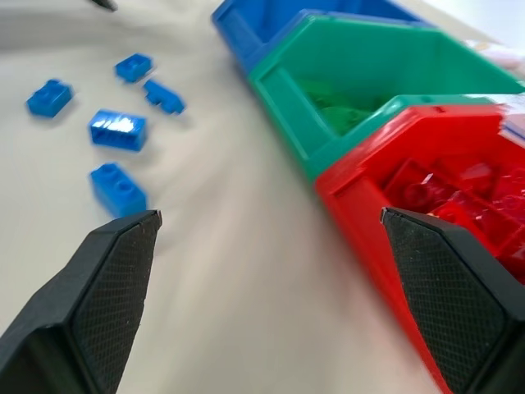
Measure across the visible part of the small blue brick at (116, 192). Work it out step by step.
Actual size ≈ 2.1 cm
Edges: (103, 205), (131, 179)
Apparent size = √((131 - 103)² + (205 - 179)²) = 38 px
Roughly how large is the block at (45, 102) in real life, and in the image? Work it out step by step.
Actual size ≈ 3.1 cm
Edges: (34, 114), (64, 84)
Apparent size = √((64 - 34)² + (114 - 84)²) = 42 px
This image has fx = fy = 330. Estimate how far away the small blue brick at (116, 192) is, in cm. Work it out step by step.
Depth = focal length · actual size / apparent size = 330 · 2.1 / 38 = 18.2 cm
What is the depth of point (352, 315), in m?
0.166
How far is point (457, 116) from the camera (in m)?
0.174
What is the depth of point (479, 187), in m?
0.197
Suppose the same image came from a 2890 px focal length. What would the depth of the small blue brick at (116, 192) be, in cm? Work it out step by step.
Depth = focal length · actual size / apparent size = 2890 · 2.1 / 38 = 159.7 cm
